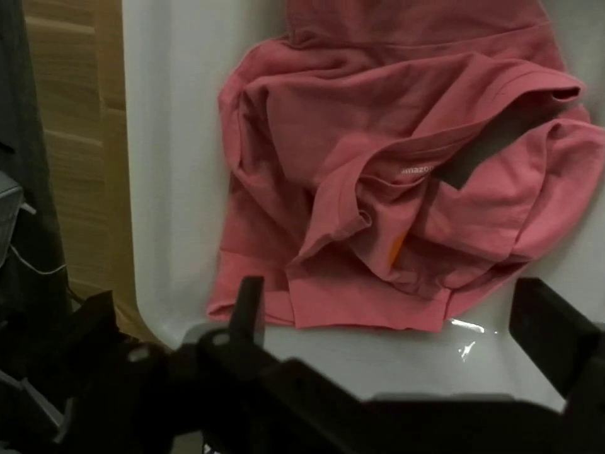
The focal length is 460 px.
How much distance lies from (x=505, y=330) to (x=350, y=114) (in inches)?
7.21

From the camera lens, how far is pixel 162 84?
0.823 feet

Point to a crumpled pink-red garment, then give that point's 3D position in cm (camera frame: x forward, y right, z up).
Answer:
(338,126), at (28.6, 2.2, 6.2)

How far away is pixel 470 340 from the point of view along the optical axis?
12.99 inches

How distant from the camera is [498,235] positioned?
0.272 metres

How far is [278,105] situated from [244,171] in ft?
0.192

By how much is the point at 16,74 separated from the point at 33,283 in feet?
3.241

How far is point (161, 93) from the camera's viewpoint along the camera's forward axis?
252mm

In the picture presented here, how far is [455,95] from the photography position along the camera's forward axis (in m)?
0.265

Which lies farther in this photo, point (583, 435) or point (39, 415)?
point (39, 415)

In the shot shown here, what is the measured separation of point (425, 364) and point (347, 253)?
0.093 meters

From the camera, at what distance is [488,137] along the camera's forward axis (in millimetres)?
280

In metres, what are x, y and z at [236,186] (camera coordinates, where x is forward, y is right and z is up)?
(0.348, -0.049, 0.031)

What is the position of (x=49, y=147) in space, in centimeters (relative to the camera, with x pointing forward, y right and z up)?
(75.4, -41.2, 12.9)

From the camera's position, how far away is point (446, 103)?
0.269 metres

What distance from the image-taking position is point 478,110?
0.262 m

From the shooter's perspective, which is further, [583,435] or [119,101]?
[119,101]

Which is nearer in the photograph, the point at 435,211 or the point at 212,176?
the point at 435,211
